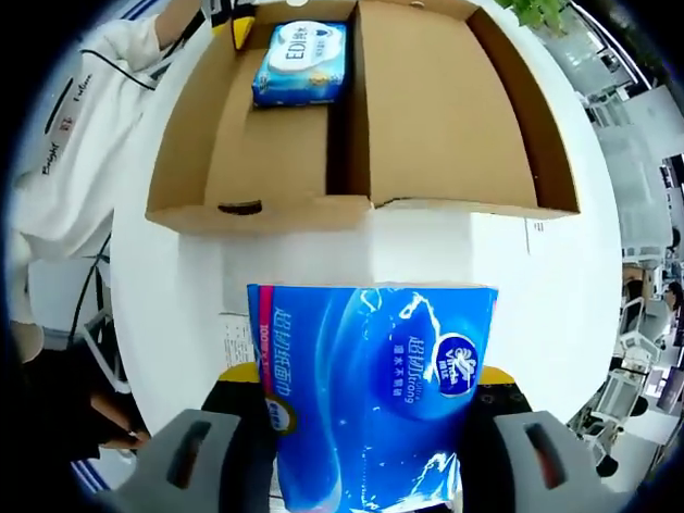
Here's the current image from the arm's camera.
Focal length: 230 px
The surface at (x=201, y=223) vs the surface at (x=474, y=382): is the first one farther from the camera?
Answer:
yes
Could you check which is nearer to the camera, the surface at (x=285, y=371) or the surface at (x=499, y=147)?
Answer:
the surface at (x=285, y=371)
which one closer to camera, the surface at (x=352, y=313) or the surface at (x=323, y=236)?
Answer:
the surface at (x=352, y=313)
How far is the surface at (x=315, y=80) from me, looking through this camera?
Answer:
~17.2 cm
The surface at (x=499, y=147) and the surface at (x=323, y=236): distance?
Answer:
~17.5 cm
